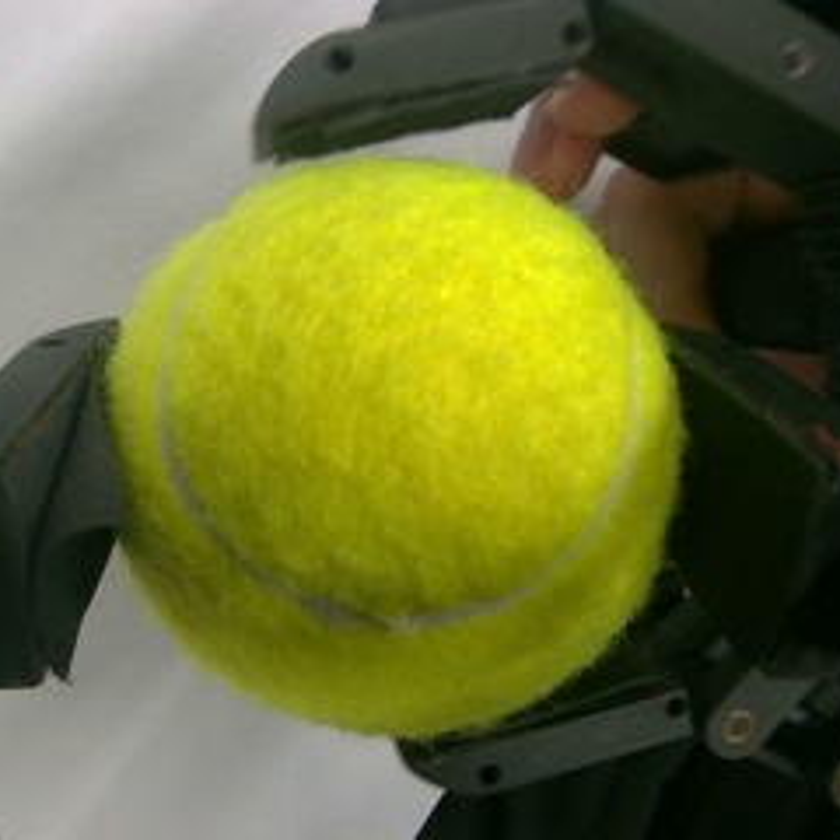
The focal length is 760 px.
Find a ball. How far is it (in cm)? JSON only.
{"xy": [390, 435], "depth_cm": 7.1}
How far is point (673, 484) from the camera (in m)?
0.087
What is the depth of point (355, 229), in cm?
7.5
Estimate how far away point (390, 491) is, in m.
0.072
